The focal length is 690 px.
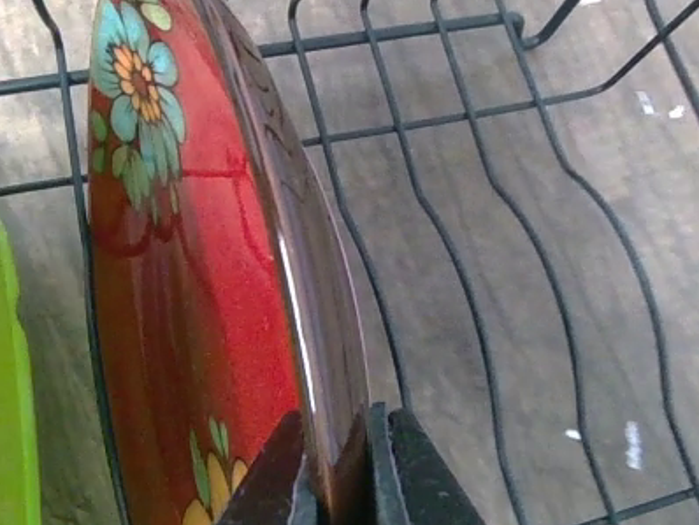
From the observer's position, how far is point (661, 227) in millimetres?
262

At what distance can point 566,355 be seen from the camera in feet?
0.80

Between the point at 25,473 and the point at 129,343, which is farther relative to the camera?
the point at 129,343

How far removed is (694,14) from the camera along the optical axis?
294 mm

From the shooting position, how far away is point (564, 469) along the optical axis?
231 millimetres

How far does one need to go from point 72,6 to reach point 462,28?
15.6 centimetres

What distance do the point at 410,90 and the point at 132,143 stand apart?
13.1 cm

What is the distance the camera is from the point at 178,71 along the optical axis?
0.14 m

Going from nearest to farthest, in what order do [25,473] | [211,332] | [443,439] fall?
[25,473] < [211,332] < [443,439]

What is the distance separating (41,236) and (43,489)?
80 mm

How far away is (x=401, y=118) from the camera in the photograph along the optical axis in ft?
0.85

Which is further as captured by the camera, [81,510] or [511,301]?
[511,301]

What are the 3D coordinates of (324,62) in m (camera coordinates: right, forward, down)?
(-0.010, 0.263, -0.079)

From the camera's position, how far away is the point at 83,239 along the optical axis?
0.743 ft

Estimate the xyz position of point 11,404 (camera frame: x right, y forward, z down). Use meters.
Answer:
(-0.057, 0.115, 0.024)

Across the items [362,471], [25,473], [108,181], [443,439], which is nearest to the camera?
[362,471]

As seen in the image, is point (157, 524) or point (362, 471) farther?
point (157, 524)

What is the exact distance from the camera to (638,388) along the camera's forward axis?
0.24 meters

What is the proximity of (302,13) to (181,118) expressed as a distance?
14.6 cm

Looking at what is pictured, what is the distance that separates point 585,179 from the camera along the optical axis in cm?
26.3

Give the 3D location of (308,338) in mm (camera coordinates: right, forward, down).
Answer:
(-5, 77, 8)
